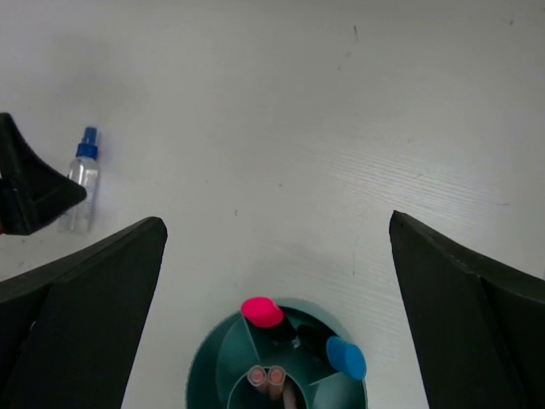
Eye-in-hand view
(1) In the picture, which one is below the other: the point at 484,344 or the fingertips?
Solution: In the picture, the point at 484,344 is below the fingertips.
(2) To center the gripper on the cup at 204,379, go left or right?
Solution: Left for the cup at 204,379.
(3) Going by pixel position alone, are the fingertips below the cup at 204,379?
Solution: No.
